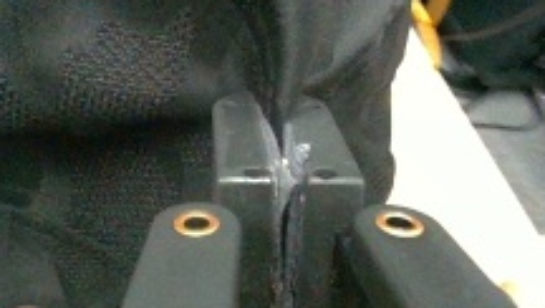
How much greater is the camera distance to point (536, 130) than to point (190, 273)?
A. 1897 mm B. 1243 mm C. 4417 mm D. 2894 mm
A

What's the range from the camera to point (59, 213)?
A. 76 mm B. 339 mm C. 126 mm D. 206 mm
C

At what distance from the camera does point (132, 44) appear?
A. 50 mm B. 104 mm
B

Could you estimate how far point (64, 69) is from the camera?
A. 190 mm B. 103 mm
B

From this vantage point, how far off is point (109, 36)?
A. 11 mm B. 24 mm C. 49 mm D. 103 mm
D

How far into the scene is point (66, 124), counting from the camera?
A. 162 mm B. 50 mm C. 110 mm D. 74 mm
C

Give an estimate of the distance between point (132, 44) and point (536, 130).
A. 2068 mm B. 453 mm C. 967 mm
A

